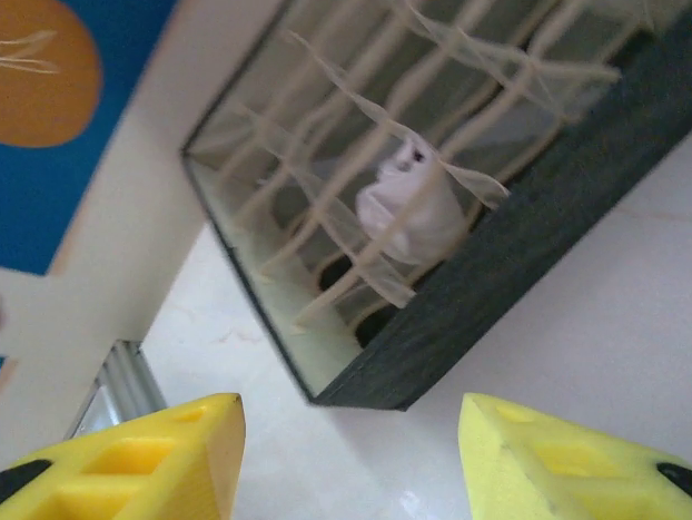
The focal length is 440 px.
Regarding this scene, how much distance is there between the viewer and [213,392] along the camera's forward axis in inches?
19.09

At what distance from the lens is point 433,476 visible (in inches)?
12.01

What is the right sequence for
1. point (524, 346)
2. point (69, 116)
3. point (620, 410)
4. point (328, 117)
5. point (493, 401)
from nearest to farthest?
point (493, 401) → point (620, 410) → point (524, 346) → point (328, 117) → point (69, 116)

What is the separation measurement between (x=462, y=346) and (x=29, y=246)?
0.513 metres

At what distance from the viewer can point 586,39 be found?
274mm

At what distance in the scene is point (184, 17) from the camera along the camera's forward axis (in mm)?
509

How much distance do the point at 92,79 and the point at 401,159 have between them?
39.5cm

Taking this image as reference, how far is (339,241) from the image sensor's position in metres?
0.312

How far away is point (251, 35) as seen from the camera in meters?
0.564

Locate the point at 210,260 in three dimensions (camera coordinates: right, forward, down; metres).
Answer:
(-0.172, 0.557, 0.000)

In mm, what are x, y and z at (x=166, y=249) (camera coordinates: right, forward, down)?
(-258, 626, -14)

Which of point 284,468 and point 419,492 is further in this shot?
point 284,468

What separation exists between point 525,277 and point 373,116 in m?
0.169

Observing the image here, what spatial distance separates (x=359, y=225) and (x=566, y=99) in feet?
0.533

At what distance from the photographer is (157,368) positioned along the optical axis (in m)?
0.571

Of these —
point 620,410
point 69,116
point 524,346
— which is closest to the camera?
point 620,410

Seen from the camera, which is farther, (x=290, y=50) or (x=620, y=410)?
(x=290, y=50)

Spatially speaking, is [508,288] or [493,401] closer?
[493,401]

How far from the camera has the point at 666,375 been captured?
0.238 meters

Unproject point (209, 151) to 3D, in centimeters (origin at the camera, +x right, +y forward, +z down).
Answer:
(-13.8, 44.1, -10.9)

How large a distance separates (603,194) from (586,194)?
0.021 metres

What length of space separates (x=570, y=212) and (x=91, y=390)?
2.282 ft

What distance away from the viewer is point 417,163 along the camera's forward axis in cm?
28.6
